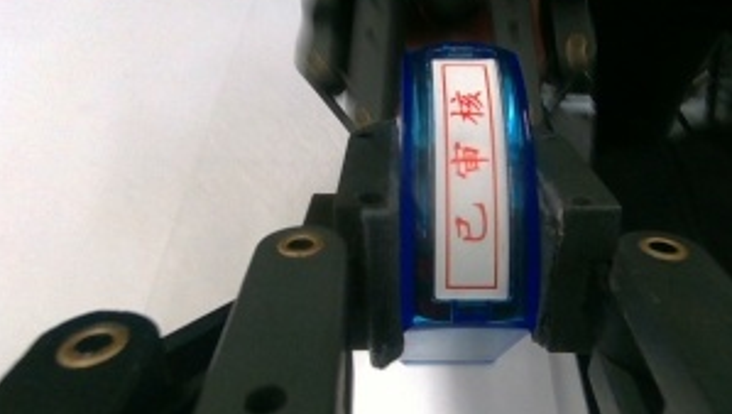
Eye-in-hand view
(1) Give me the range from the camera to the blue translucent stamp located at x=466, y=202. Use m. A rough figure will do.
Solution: About 0.10 metres.
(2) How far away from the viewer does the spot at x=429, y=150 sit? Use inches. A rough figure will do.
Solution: About 4 inches.
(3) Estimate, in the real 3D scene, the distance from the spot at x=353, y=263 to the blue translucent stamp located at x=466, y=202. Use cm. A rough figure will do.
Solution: About 2 centimetres.
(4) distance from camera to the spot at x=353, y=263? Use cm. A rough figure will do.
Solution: About 9 centimetres.
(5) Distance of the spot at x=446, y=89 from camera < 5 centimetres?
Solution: No.
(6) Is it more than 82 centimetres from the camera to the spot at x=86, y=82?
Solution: No.
